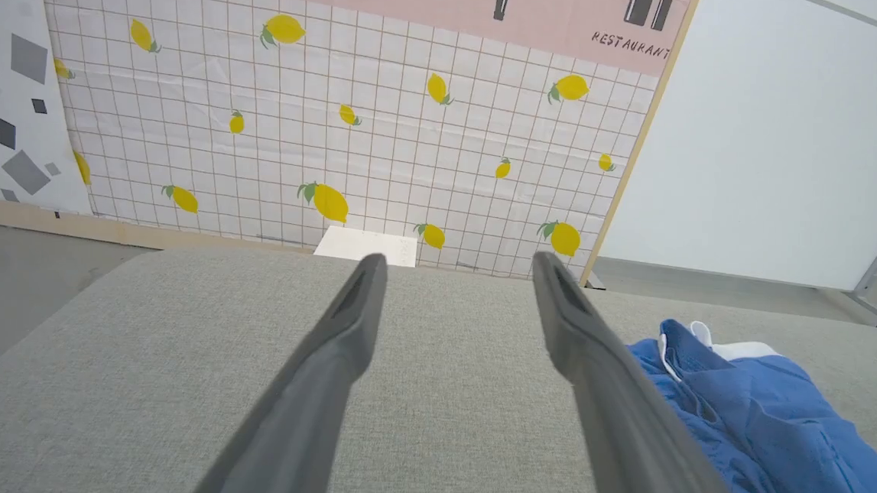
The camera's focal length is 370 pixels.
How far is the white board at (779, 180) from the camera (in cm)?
103.8
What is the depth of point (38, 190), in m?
0.839
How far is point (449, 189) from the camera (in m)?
0.872
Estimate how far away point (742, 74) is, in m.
0.948
